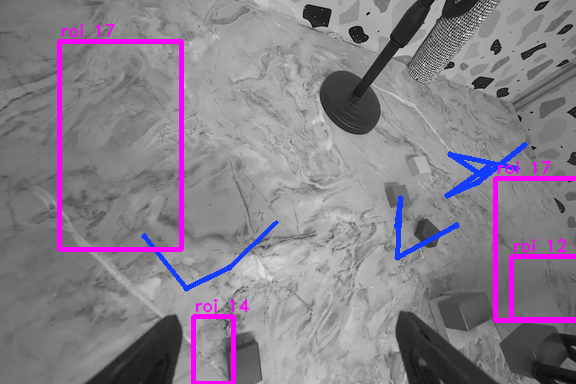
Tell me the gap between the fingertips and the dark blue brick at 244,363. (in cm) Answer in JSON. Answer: {"value_cm": 14.8}
